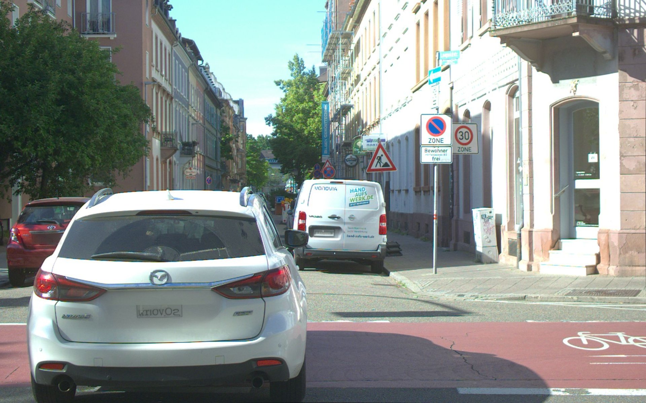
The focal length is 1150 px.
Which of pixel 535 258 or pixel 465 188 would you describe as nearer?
pixel 535 258

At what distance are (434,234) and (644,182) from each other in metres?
17.4

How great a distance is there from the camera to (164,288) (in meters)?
6.63

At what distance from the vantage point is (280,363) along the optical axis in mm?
6740

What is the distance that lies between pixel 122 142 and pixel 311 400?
1117 inches

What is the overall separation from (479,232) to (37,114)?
12.6m

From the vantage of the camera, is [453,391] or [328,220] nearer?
[453,391]

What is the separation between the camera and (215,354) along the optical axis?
266 inches

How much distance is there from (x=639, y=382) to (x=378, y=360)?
2.21 m

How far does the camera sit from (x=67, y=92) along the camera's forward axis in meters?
32.1

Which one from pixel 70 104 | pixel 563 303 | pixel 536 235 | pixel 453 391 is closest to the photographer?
pixel 453 391

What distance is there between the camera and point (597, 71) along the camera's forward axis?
19657 millimetres

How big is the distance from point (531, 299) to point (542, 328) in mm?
4528

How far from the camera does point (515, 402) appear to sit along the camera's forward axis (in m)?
8.11

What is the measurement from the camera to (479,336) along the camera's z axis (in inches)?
447

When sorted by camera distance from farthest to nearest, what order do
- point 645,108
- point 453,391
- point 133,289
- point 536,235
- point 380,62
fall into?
point 380,62
point 536,235
point 645,108
point 453,391
point 133,289

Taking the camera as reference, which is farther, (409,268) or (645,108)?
(409,268)

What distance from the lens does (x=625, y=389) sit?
8523 millimetres

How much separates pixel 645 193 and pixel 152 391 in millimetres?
13924

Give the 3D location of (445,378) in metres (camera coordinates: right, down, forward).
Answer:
(0.97, 1.41, 9.01)

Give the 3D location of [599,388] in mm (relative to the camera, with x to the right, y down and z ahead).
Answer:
(2082, 1421, 8604)

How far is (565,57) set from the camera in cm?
2025

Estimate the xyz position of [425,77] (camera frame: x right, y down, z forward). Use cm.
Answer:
(355, -405, 3902)
